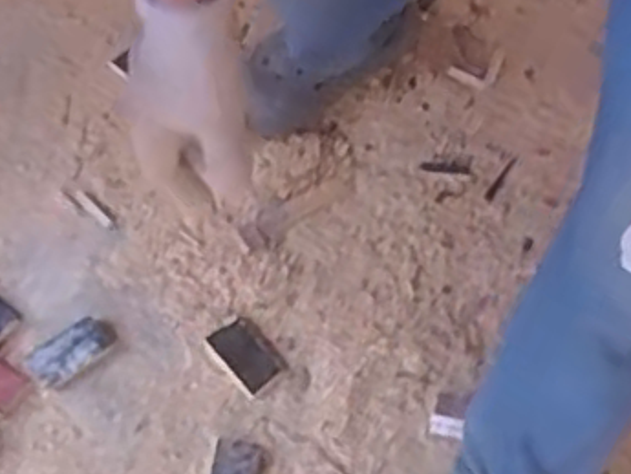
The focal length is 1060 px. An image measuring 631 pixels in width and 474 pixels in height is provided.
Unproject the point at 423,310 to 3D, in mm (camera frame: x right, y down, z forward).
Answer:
(123, 84, 1230)

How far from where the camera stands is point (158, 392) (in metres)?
1.156

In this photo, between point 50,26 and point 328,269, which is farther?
point 50,26

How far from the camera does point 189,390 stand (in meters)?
1.163

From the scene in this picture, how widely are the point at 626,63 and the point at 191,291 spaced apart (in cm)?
64.7

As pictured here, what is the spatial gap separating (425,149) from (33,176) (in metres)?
0.487

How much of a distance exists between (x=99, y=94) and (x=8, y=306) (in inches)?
12.69

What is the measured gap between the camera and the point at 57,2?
141.5 centimetres

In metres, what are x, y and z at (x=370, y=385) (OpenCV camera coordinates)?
(0.060, 0.163, 1.181)

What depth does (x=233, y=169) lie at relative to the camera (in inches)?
24.98

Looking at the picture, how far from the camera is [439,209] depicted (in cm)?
129.4

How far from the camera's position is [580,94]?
135.9 centimetres

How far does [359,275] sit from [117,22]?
470 millimetres

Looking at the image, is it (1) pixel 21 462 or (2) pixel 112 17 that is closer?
(1) pixel 21 462

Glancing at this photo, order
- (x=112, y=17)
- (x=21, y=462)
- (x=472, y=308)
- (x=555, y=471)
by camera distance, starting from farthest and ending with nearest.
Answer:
(x=112, y=17), (x=472, y=308), (x=21, y=462), (x=555, y=471)

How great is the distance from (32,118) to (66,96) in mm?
56

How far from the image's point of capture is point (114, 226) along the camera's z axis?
4.111 ft

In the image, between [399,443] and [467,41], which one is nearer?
[399,443]

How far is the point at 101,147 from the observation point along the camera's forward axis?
130.6 centimetres

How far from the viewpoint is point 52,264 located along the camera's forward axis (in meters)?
1.216

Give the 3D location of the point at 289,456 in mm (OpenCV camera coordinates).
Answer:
(-28, 234, 1136)

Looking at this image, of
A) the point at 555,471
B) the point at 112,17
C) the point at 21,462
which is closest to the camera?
the point at 555,471

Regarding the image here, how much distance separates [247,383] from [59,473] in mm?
219
